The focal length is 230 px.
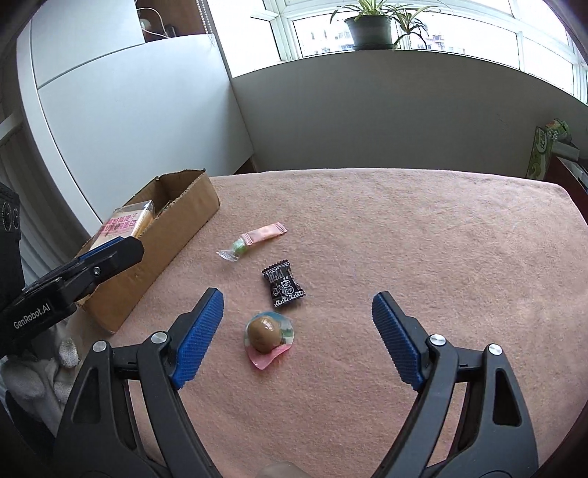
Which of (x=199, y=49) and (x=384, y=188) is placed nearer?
(x=384, y=188)

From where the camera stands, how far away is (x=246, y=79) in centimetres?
64.5

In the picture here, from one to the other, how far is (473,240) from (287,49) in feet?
4.760

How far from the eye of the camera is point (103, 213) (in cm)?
33.7

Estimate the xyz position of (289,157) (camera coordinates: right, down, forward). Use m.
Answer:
(-0.020, -0.280, 0.824)

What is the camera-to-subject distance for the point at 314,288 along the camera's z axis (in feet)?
0.641

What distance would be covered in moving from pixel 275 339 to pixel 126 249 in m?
0.122

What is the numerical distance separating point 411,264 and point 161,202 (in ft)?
1.412

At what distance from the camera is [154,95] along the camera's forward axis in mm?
408

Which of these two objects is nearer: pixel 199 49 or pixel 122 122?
pixel 122 122

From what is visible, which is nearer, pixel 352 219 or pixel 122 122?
pixel 352 219

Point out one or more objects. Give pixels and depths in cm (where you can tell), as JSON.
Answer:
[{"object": "pink sachet", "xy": [265, 234], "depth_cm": 25.5}, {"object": "clear pink cup", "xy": [268, 336]}, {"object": "green clear-wrapped candy", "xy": [235, 249]}, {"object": "black wrapped candy", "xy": [283, 287], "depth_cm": 19.4}, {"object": "cardboard box", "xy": [176, 228], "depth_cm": 26.6}, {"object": "pink cloth", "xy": [404, 257], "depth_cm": 19.3}]

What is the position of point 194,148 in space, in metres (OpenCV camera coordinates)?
(-0.286, -0.239, 0.572)

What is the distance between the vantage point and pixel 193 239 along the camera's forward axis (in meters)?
0.294

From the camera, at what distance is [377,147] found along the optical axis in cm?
68.8

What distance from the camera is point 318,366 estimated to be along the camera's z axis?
0.141 meters

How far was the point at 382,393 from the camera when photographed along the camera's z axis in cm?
11.4

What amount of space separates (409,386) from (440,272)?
0.341ft
